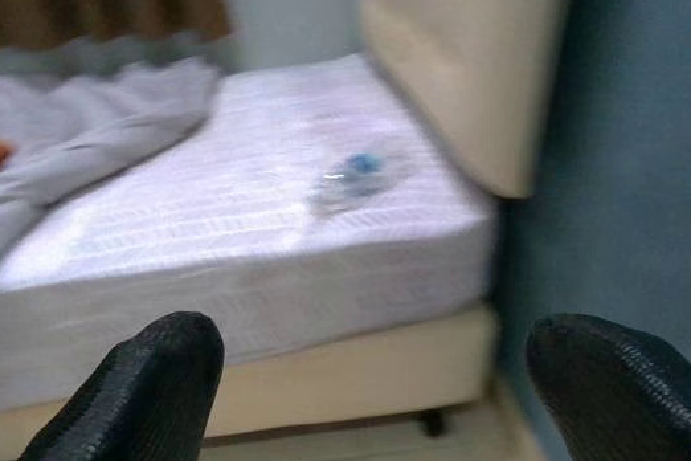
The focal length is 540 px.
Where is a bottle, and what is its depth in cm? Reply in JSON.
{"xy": [368, 172], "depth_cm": 80.3}
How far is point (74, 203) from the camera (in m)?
0.860
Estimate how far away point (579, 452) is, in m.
0.087
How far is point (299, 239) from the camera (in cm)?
74.7
